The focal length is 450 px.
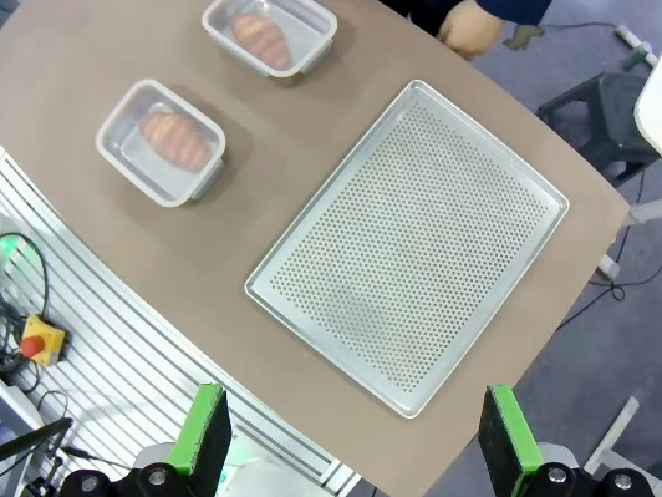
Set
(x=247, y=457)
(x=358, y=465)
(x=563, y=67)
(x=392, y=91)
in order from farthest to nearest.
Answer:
(x=563, y=67) → (x=247, y=457) → (x=392, y=91) → (x=358, y=465)

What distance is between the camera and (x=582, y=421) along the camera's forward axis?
1433 mm

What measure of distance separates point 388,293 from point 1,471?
0.91m

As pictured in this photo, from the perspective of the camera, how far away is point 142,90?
2.009 ft

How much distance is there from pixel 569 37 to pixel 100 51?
5.750 ft

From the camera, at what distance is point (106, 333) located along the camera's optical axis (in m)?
0.77

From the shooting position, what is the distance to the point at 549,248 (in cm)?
62.2

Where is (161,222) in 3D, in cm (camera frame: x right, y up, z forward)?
(-25.6, 4.1, 64.7)

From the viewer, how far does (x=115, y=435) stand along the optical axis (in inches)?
29.74

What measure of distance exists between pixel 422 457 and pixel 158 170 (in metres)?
0.59

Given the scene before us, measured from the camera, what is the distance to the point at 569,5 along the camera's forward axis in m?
1.58

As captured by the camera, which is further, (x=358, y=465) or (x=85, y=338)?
(x=85, y=338)

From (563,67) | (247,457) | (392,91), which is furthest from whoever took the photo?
(563,67)

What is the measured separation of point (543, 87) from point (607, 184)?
114.1cm

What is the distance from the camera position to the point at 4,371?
0.74 m

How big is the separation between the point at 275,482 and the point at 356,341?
0.981 ft

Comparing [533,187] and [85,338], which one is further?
[85,338]

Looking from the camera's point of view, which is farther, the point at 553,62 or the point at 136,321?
the point at 553,62

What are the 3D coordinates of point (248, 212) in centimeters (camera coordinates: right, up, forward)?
(-12.0, 5.2, 64.4)

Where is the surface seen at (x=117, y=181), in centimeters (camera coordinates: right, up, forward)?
(-33.8, 10.8, 65.6)

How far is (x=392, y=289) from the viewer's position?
24.62 inches

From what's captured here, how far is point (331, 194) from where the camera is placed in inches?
25.18

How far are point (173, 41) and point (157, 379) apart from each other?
592mm
